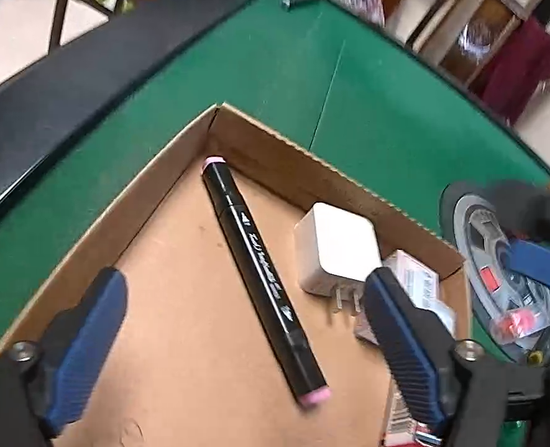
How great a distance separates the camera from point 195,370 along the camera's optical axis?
0.498ft

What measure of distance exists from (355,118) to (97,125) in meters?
0.239

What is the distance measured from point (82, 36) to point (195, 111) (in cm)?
10.6

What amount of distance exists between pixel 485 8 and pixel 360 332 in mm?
1302

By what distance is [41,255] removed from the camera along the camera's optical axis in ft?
0.482

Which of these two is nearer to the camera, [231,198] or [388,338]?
[388,338]

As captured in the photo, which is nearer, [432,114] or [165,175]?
[165,175]

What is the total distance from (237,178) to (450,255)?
0.479 feet

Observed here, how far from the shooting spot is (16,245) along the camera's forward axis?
0.142 m

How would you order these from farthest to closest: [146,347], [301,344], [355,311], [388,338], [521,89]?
[521,89] → [355,311] → [301,344] → [146,347] → [388,338]

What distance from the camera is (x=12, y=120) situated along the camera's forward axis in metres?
0.166

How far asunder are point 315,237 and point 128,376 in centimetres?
11.5

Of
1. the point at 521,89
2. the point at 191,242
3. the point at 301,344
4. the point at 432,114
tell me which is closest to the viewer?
the point at 301,344

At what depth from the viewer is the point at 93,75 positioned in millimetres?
211

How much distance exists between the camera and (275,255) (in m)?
0.209

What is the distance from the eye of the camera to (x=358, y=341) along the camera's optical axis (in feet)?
0.664

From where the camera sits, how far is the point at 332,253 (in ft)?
0.648

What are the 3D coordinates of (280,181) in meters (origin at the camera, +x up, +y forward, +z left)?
(0.024, 0.221, -0.003)

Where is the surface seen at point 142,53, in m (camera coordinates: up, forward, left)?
(0.121, 0.246, 0.096)

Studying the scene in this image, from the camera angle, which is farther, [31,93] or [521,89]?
[521,89]

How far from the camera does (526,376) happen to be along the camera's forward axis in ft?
0.233

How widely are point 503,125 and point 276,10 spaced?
0.504 meters

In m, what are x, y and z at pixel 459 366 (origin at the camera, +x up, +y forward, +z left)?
(-0.033, 0.074, -0.041)
